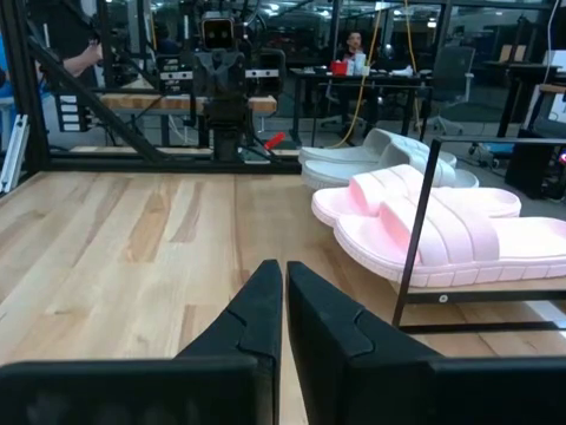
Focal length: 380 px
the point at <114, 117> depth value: 68.5 cm
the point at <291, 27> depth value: 429.4 cm
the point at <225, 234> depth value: 51.8 cm
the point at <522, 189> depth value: 338.7 cm
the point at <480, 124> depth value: 461.6 cm
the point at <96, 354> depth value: 30.4 cm
